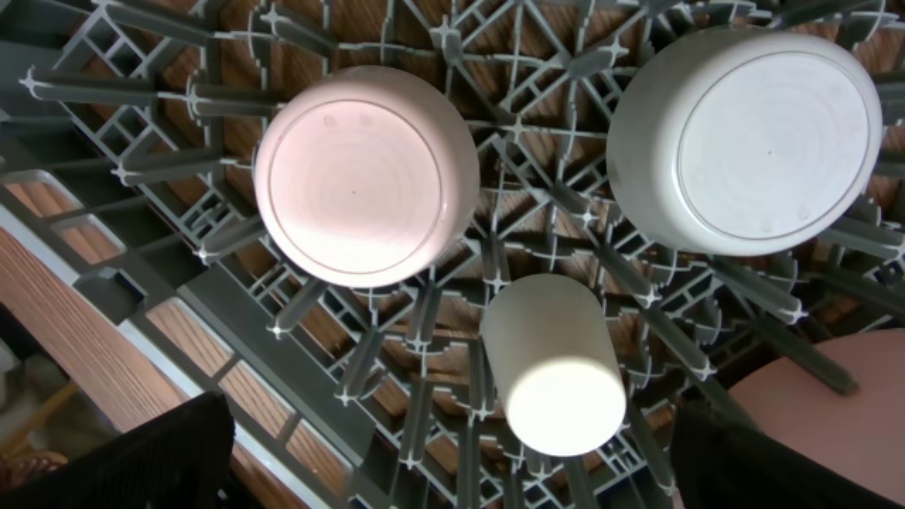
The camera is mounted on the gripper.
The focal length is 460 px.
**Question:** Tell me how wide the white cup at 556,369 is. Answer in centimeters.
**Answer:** 6 centimeters

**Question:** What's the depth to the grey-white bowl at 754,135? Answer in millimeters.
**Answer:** 199 millimeters

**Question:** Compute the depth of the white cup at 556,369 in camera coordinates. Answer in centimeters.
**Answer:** 21 centimeters

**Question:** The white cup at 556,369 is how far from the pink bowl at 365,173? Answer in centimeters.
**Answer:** 12 centimeters

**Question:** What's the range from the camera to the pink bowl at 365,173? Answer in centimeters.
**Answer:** 21 centimeters

